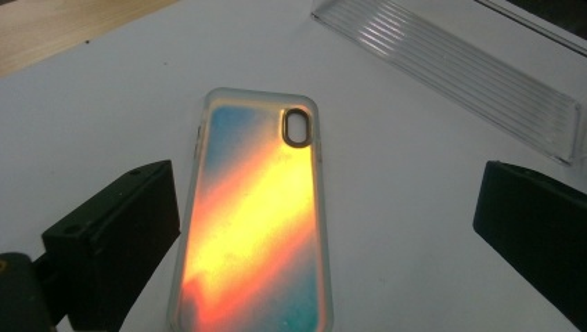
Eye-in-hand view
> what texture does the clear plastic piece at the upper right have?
parallel ridges
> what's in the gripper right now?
Nothing, the jaws are open and empty.
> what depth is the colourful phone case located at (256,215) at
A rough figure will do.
The colourful phone case located at (256,215) lies at roughly 17 cm from the camera.
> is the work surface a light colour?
yes, pale grey or white
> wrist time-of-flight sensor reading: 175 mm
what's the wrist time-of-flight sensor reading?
It reads 175 mm.
